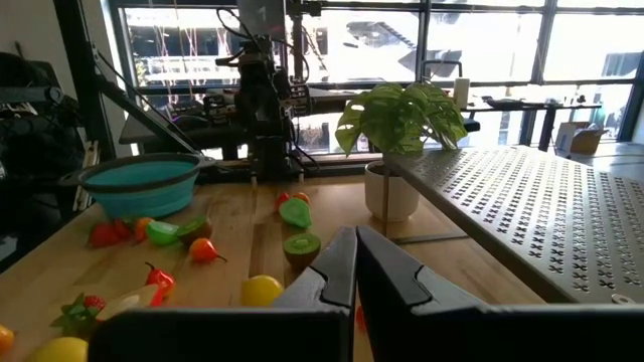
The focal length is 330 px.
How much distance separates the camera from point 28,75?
1442 millimetres

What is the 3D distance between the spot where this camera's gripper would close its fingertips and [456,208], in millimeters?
187

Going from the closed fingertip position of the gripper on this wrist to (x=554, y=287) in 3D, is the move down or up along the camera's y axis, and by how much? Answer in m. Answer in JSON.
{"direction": "down", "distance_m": 0.038}

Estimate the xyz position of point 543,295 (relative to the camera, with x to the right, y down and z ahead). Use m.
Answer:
(0.119, 0.063, 0.179)

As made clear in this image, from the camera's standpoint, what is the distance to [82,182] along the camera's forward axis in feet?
1.645

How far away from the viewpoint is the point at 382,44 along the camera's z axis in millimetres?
3742

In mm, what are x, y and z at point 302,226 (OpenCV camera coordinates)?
(-43, 73, 525)

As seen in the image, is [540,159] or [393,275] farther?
[540,159]

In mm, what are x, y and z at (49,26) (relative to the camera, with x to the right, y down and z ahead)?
(-2739, -1518, 3154)

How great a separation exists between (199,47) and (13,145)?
99.75 inches

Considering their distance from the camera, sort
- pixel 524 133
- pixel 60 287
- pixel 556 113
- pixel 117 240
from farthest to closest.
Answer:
pixel 524 133
pixel 556 113
pixel 117 240
pixel 60 287

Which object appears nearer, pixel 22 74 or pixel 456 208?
pixel 456 208

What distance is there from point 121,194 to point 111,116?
271 mm

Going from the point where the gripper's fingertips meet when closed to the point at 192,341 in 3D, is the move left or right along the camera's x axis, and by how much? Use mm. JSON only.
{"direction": "left", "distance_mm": 25}

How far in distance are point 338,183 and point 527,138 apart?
4.055 metres

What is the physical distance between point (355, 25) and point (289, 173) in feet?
11.257

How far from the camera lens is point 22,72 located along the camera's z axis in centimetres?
142.4

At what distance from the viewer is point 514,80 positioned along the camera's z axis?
13.229ft

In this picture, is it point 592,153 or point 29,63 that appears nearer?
point 29,63

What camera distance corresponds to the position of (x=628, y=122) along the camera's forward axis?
425.5cm

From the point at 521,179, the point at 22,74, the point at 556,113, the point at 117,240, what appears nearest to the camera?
the point at 521,179

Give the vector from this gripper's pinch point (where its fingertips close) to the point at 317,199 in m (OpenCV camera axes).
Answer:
(-0.033, 0.017, 0.533)

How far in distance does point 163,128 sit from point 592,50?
512.7 cm

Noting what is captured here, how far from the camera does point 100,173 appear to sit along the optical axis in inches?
23.10

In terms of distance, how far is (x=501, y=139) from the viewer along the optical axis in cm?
395.1

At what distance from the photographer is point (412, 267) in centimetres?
7.3

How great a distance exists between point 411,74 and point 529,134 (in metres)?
1.631
